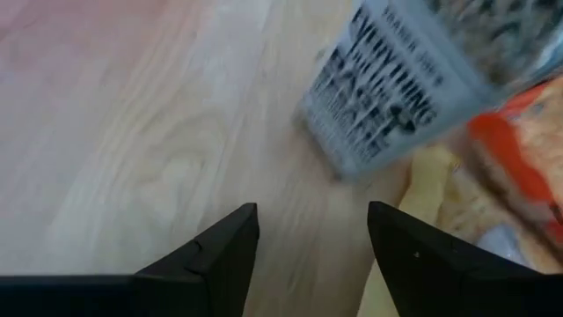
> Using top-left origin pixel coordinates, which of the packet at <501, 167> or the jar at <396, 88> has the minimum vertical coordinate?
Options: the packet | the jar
the jar
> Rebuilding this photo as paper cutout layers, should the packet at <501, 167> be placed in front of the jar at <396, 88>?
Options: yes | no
no
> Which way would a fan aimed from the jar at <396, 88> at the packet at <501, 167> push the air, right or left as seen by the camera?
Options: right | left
right
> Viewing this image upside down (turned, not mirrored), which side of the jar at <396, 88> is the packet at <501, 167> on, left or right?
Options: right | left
left
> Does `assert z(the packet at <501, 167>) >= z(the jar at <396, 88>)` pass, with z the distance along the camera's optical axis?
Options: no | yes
yes
